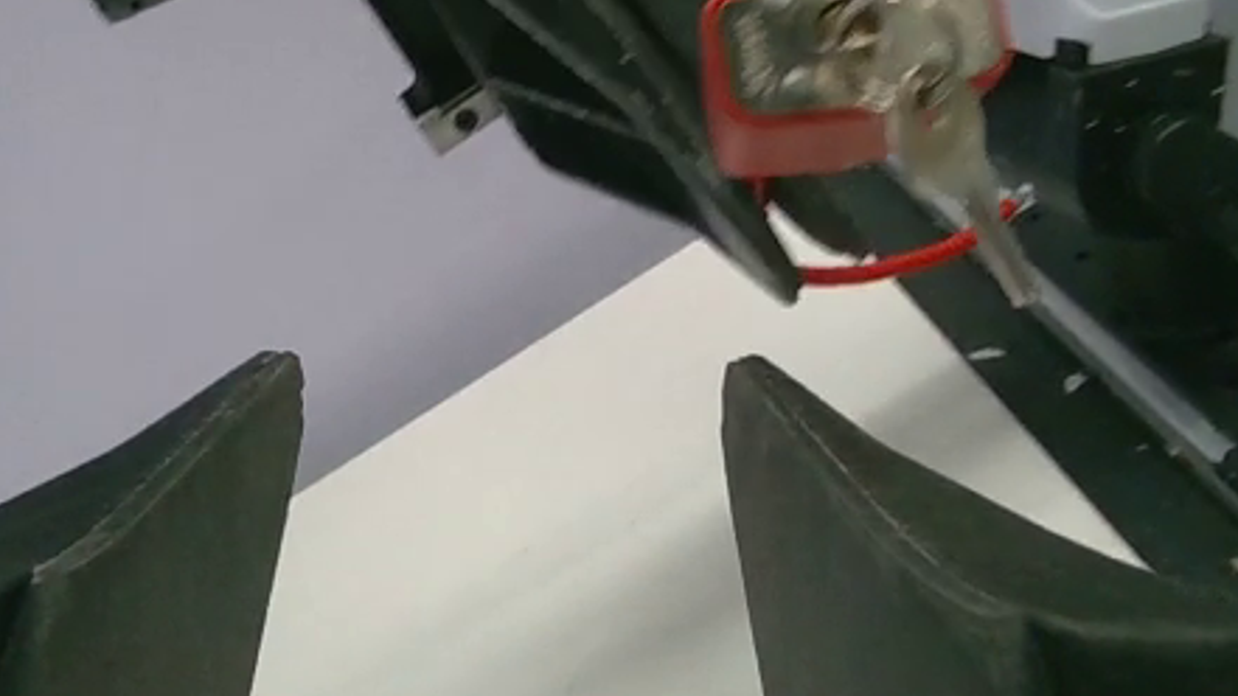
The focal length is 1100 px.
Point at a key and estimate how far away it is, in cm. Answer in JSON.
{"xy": [936, 136], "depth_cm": 12.4}
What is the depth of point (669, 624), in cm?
48.7
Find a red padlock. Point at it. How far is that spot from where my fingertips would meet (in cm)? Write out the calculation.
Where the fingertips would meet: at (507, 372), depth ≈ 14.9 cm
Red padlock: at (787, 37), depth ≈ 12.3 cm
Forward = object depth - fingertip depth = 12.3 - 14.9 = -2.6 cm
Right of the fingertips ≈ 3.2 cm
Down from the fingertips ≈ -4.1 cm
Straight-line distance = √(forward² + right² + down²) = √((-2.6)² + 3.2² + (-4.1)²) = 5.8 cm
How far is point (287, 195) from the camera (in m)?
0.711
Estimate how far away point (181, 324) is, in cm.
74.0
